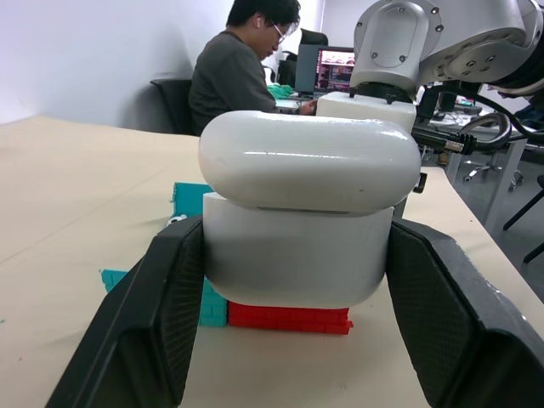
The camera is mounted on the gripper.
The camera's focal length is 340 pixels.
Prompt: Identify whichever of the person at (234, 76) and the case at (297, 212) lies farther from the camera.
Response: person

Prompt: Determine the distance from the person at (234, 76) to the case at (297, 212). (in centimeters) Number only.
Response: 96.3

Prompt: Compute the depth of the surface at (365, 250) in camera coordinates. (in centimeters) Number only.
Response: 8.6

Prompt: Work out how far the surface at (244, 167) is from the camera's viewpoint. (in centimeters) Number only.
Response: 7.3

